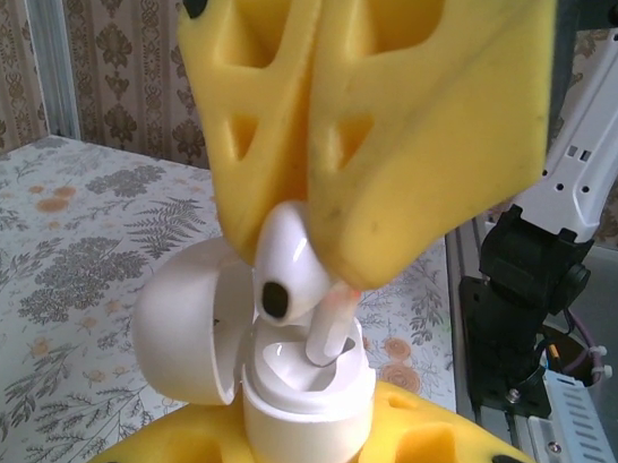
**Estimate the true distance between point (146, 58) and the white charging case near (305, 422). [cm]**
Close to 81.4 cm.

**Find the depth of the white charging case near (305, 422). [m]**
Looks like 0.058 m.

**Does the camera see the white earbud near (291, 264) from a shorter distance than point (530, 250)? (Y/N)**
Y.

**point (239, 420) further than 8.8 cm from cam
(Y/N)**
N.

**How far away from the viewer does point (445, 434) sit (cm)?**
I'd estimate 6.8 cm.

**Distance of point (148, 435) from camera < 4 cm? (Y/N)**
N.

